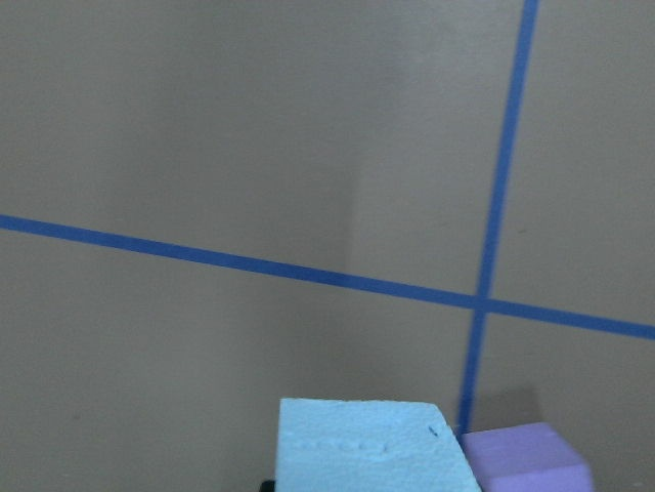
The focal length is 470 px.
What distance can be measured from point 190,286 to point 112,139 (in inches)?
4.63

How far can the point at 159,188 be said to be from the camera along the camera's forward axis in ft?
1.10

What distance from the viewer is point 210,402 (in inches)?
13.69

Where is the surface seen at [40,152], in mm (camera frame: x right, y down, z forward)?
(-205, -66, 336)

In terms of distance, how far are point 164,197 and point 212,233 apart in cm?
4.3

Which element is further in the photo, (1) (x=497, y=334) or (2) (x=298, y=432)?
(1) (x=497, y=334)

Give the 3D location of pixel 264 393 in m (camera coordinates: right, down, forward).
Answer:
(-0.046, 0.109, 0.346)

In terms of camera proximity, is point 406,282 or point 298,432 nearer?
point 298,432

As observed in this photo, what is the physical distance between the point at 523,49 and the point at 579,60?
0.04 metres

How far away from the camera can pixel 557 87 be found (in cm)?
32.4

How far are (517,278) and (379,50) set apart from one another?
186mm

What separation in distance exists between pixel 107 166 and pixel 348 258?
183 mm

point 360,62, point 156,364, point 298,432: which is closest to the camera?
point 298,432

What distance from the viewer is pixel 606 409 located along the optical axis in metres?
0.34

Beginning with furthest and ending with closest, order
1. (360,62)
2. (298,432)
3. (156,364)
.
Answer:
(156,364) → (360,62) → (298,432)

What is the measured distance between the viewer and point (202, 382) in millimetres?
347

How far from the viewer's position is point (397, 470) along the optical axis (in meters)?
0.13

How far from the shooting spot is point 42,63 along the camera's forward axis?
33.1 centimetres

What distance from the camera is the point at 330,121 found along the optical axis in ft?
1.08

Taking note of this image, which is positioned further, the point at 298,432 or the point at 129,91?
the point at 129,91

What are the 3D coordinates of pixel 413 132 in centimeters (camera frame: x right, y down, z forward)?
(6.0, -7.8, 32.8)

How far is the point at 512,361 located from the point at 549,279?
0.06 meters

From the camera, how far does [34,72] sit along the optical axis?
1.089 feet
